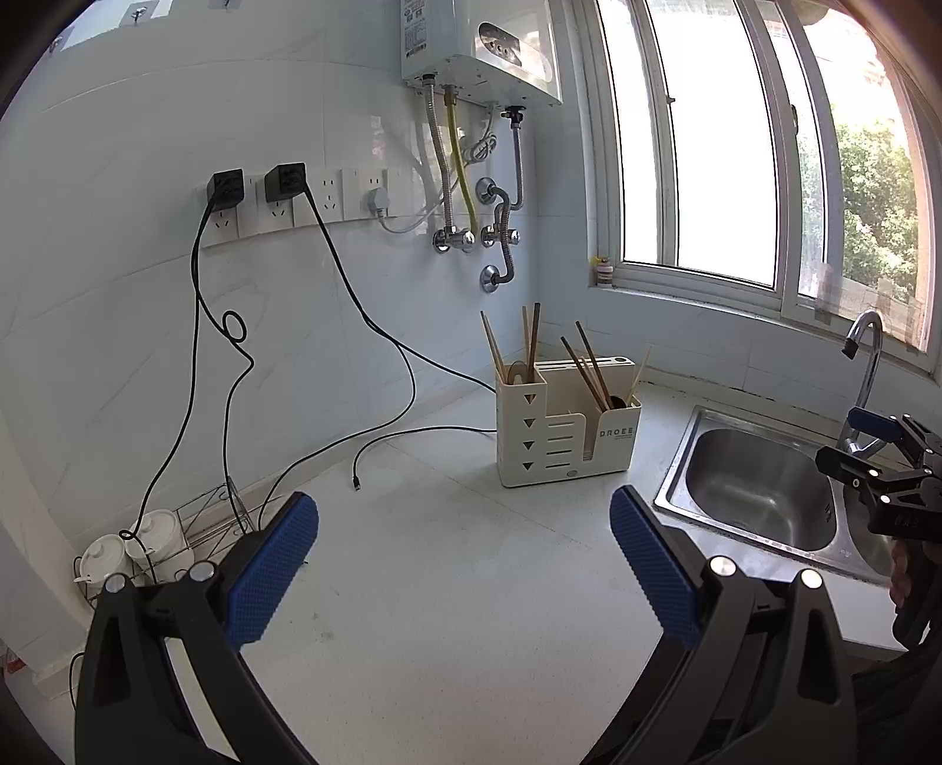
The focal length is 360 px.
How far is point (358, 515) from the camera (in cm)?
49.2
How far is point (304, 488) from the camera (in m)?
0.549
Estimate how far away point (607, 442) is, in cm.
50.6
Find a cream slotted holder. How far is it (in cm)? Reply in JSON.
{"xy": [554, 434], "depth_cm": 49.2}
